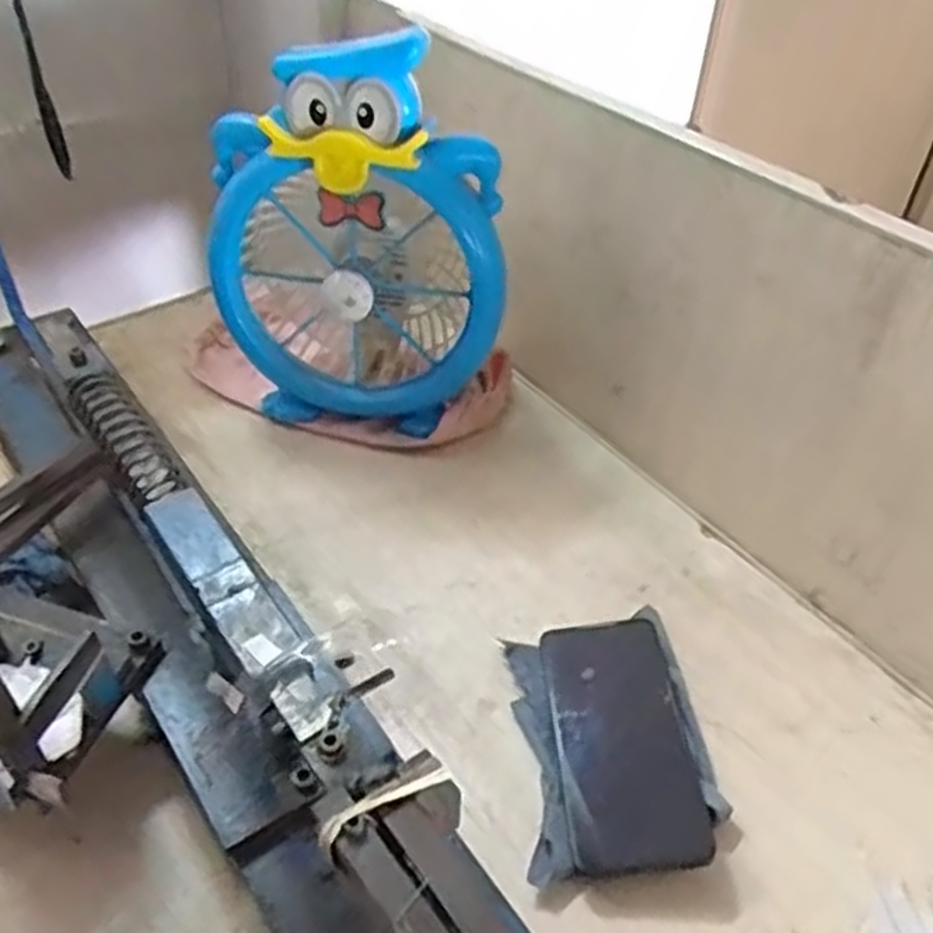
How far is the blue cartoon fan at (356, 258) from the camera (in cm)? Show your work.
Edge pixels: (404, 27), (404, 436)
True span parallel to the image plane ~ 32.6 cm
Apparent span = 436 - 27 = 409 px
Focal length ~ 880 px
Distance from the camera = focal length * true span / apparent span = 880 * 32.6 / 409 = 70.1 cm
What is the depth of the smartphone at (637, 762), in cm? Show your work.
Edge pixels: (607, 622), (648, 871)
True span parallel to the image plane ~ 15.1 cm
Apparent span = sqrt((648 - 607)**2 + (871 - 622)**2) = 252 px
Distance from the camera = focal length * true span / apparent span = 880 * 15.1 / 252 = 52.7 cm
